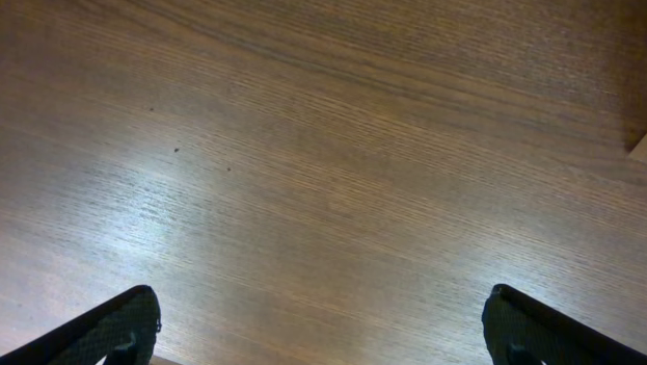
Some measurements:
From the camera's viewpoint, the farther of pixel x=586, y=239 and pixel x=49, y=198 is pixel x=49, y=198.
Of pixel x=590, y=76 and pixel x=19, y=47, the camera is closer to pixel x=590, y=76.
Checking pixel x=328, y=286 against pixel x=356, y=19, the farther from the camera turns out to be pixel x=328, y=286.
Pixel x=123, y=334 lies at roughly 7.9 cm from the camera.
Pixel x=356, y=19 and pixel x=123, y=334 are 19.2 cm apart.
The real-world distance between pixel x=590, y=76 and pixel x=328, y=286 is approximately 22.3 cm.
